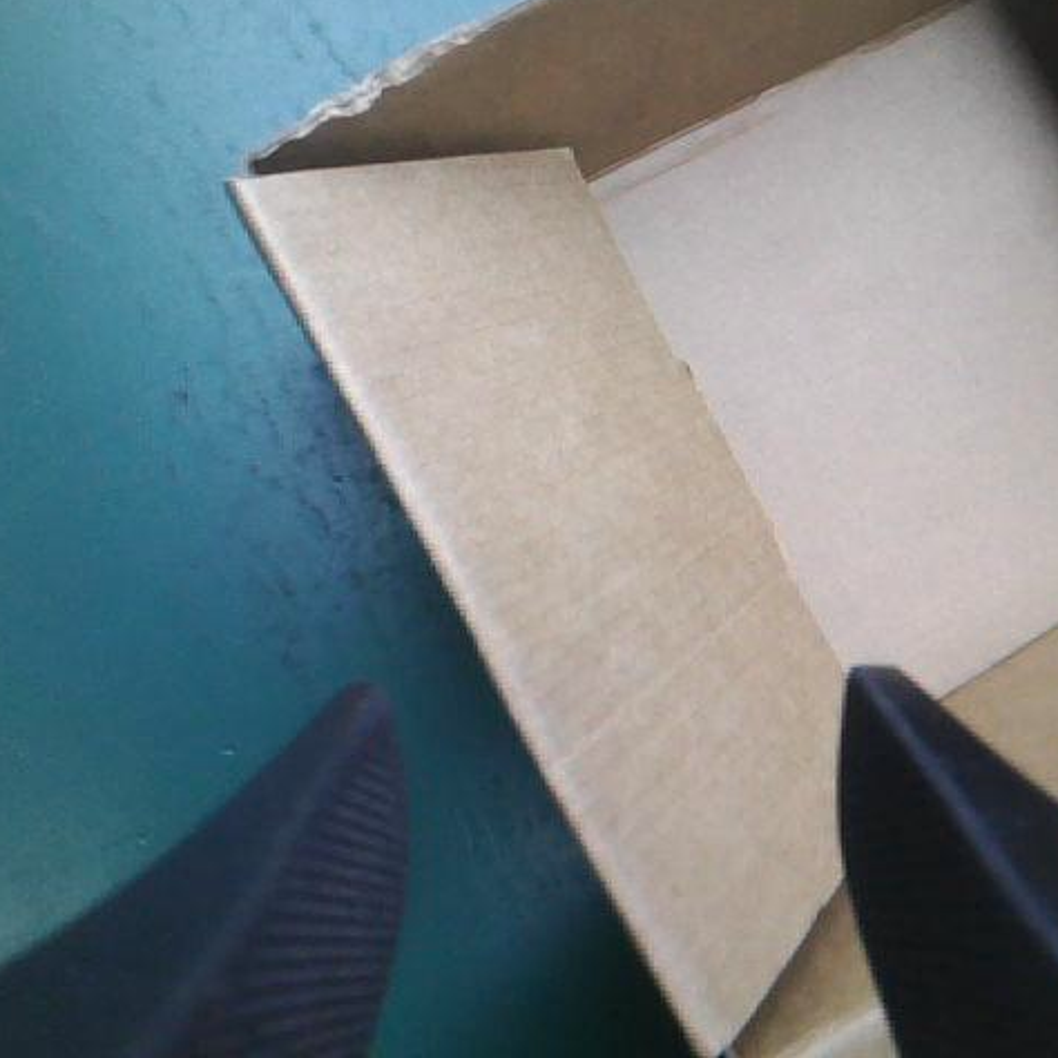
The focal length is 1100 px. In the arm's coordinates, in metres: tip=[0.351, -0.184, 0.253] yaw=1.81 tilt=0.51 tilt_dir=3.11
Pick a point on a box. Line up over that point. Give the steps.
Box: pixel (775, 338)
Going straight down, the gripper lands at: (558, 702)
Gap right in the picture ~ 0.075 m
Gap up in the picture ~ 0.091 m
Picture right, in the arm's axes = (cos(yaw), sin(yaw)) = (cos(1.81), sin(1.81)) = (-0.237, 0.972)
Picture up, in the arm's axes = (-sin(yaw), cos(yaw)) = (-0.972, -0.237)
Move = gap right * picture right + gap up * picture up = 0.075 * (-0.237, 0.972) + 0.091 * (-0.972, -0.237) = (-0.106, 0.051) m
New position = tip + move = (0.351, -0.184) + (-0.106, 0.051) = (0.245, -0.133) m
Distance to move = sqrt((-0.106)**2 + 0.051**2) = 0.118 m
Lined up before the move (within 0.02 m)? 0.118 >= 0.02, so no
